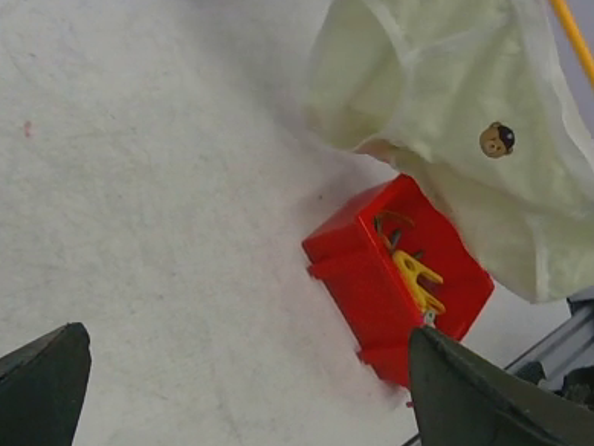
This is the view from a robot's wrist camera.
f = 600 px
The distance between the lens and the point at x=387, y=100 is 43cm.
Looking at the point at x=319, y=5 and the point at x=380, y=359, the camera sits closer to the point at x=380, y=359.
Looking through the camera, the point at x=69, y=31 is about 42cm away.
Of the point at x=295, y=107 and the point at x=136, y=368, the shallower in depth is the point at x=136, y=368.
